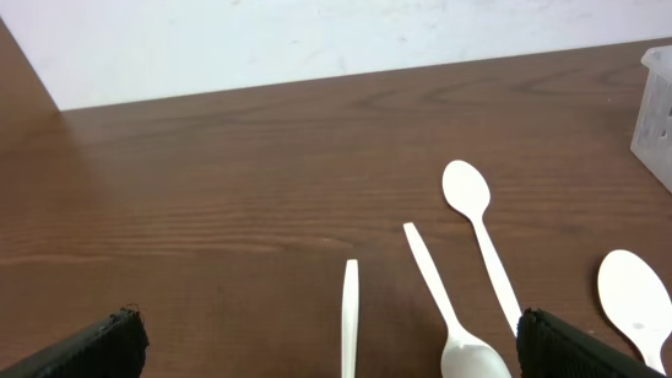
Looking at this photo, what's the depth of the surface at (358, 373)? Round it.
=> 0.24 metres
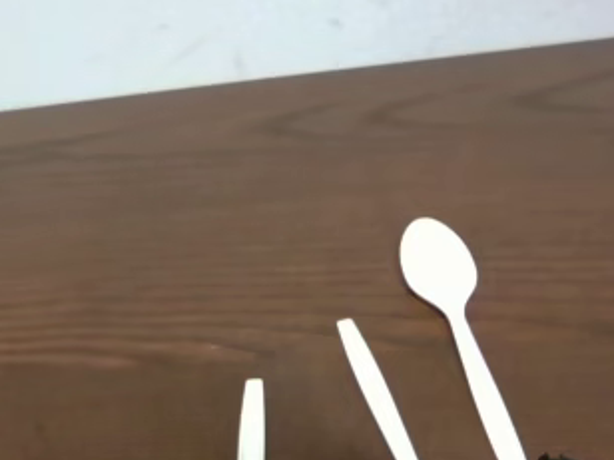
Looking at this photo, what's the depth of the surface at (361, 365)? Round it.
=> 0.32 metres
